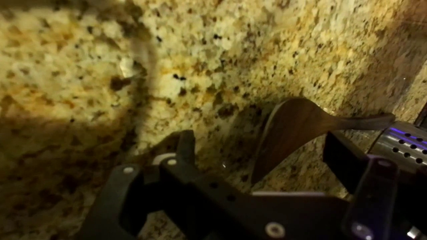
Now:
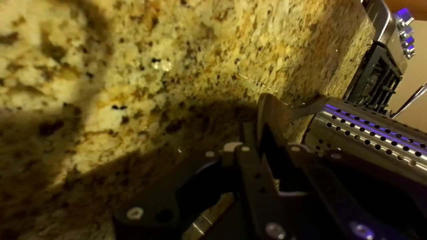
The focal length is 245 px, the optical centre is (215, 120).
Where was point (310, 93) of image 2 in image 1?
[373, 110]
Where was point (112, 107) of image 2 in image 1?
[173, 75]
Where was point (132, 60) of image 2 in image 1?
[196, 32]
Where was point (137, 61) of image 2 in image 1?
[201, 34]
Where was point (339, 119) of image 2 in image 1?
[407, 145]
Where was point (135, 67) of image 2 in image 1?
[198, 40]
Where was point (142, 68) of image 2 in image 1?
[205, 42]
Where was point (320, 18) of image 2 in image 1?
[388, 25]
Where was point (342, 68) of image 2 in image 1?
[413, 88]
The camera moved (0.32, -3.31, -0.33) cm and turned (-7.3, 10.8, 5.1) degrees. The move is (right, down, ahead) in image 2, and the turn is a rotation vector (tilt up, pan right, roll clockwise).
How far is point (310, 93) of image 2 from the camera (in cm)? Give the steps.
Same point in image 1: (373, 110)
Lens distortion: small
Without the rotation = (373, 110) rotated by (7.3, -10.8, -5.1) degrees = (313, 70)
Shift in y = 70 - 93 = -23 px
Pixels from centre = 70 - 120 = -50 px
Depth = (focal length * move down - pixels from centre * move ahead) / shift = (245 * (-3.31) - (-50) * (-0.33)) / (-23) = (-810.95 - 16.5) / (-23) = -827.45 / (-23) = 36.0 cm
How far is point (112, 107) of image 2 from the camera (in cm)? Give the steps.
Same point in image 1: (173, 75)
Lens distortion: small
Without the rotation = (173, 75) rotated by (7.3, -10.8, -5.1) degrees = (115, 45)
Shift in y = 45 - 107 = -62 px
Pixels from centre = 45 - 120 = -75 px
Depth = (focal length * move down - pixels from centre * move ahead) / shift = (245 * (-3.31) - (-75) * (-0.33)) / (-62) = (-810.95 - 24.75) / (-62) = -835.7 / (-62) = 13.5 cm
